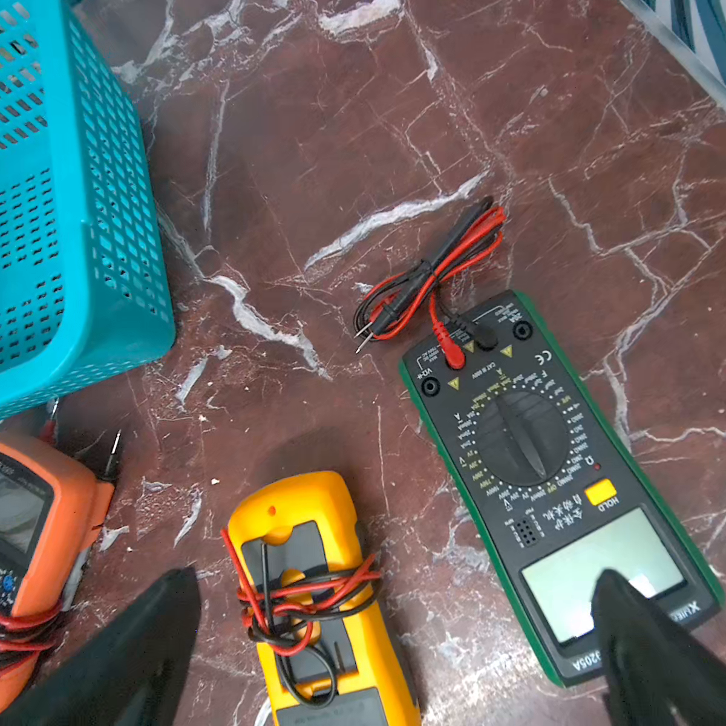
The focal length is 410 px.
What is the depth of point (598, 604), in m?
0.093
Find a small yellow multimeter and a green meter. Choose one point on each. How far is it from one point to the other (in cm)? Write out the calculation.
Small yellow multimeter: at (331, 661), depth ≈ 20.1 cm
Green meter: at (569, 512), depth ≈ 19.7 cm
Offset in the image plane ≈ 13.5 cm
Depth offset = 20.1 - 19.7 = 0.4 cm
Total distance = sqrt(offset in the image plane^2 + depth offset^2) = sqrt(13.5^2 + 0.4^2) = 13.5 cm
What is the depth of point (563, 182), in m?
0.247
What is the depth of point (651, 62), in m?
0.246
